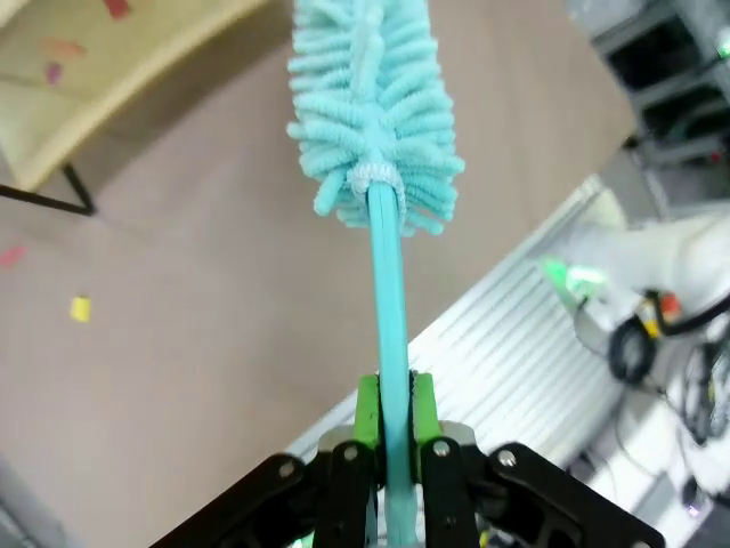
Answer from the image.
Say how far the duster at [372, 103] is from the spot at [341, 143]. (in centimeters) 2.3
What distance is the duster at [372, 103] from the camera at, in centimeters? 14.9
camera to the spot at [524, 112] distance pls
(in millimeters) 557
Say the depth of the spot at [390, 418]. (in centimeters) 13.0
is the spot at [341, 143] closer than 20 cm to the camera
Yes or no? yes
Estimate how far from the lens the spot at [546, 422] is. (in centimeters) 76.7
